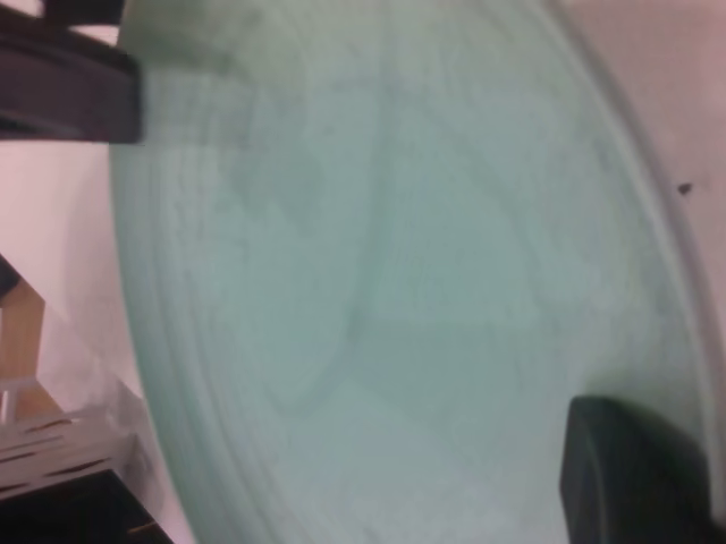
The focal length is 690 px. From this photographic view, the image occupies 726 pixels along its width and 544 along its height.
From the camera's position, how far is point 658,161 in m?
0.236

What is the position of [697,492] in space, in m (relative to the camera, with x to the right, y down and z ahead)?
(0.054, 0.034, 0.110)

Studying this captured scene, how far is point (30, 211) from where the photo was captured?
0.581 metres

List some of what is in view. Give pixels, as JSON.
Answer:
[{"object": "plate", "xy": [397, 282]}]

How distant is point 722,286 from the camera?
22.6 cm

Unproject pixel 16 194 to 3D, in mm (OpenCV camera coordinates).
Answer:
(-291, -72, 597)

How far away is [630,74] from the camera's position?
241 millimetres

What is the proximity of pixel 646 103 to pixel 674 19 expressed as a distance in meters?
0.028

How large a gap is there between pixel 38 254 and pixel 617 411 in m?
0.554

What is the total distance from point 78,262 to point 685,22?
44.4 centimetres

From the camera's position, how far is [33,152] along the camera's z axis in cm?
56.8

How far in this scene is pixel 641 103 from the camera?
23.9 centimetres

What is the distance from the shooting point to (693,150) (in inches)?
9.03

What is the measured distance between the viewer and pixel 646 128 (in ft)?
0.783
